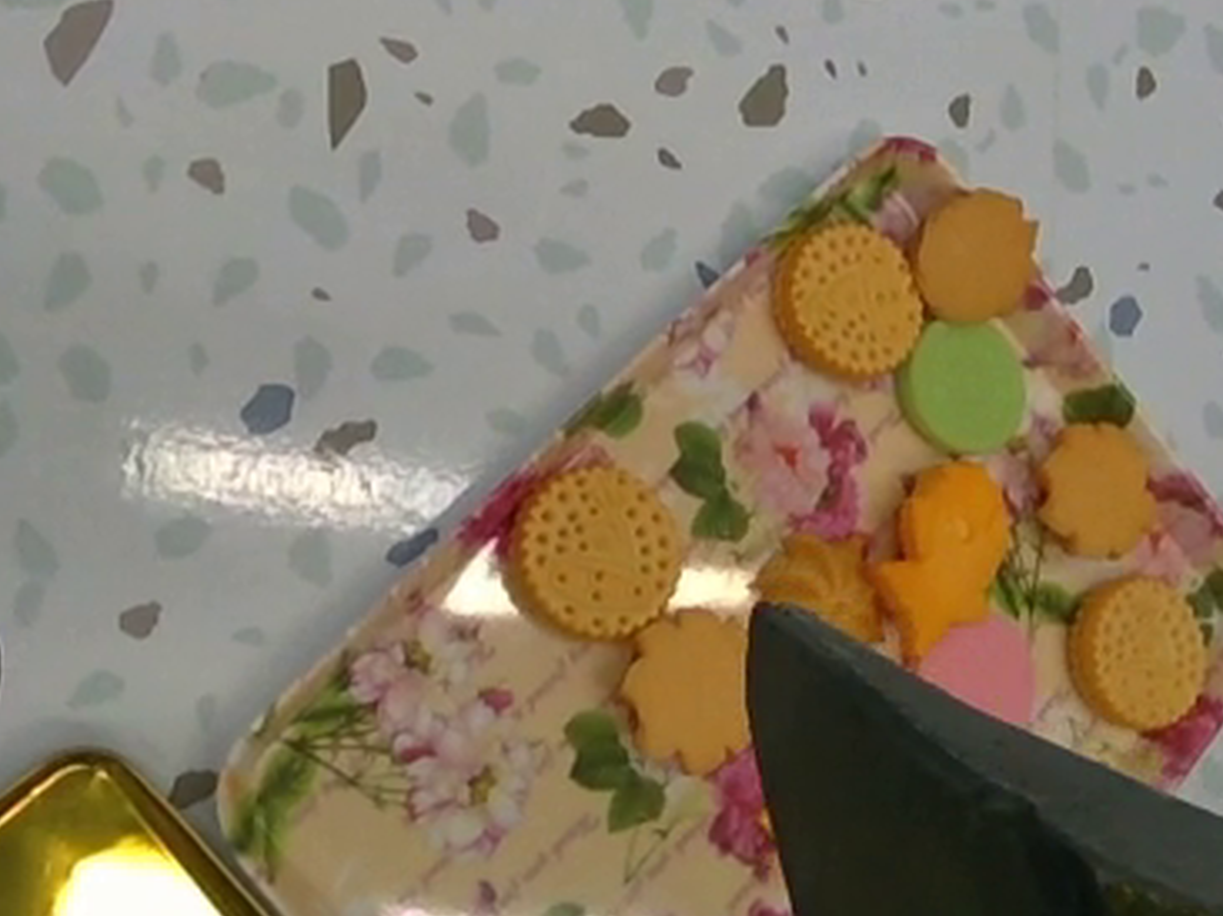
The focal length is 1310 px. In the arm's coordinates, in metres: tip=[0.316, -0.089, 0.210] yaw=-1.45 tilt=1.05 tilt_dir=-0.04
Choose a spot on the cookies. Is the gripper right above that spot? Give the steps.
Cookies: at (850, 295)
Going straight down, the gripper lands at: (181, 641)
Gap right in the image ~ 0.191 m
Gap up in the image ~ 0.103 m
Image right, in the arm's axes = (cos(yaw), sin(yaw)) = (cos(-1.45), sin(-1.45)) = (0.121, -0.993)
Image up, in the arm's axes = (-sin(yaw), cos(yaw)) = (0.993, 0.121)
Move = gap right * image right + gap up * image up = 0.191 * (0.121, -0.993) + 0.103 * (0.993, 0.121) = (0.125, -0.177) m
New position = tip + move = (0.316, -0.089) + (0.125, -0.177) = (0.441, -0.266) m
Length of the move = sqrt(0.125**2 + (-0.177)**2) = 0.217 m
Lined up (within 0.02 m)? 0.217 >= 0.02, so no
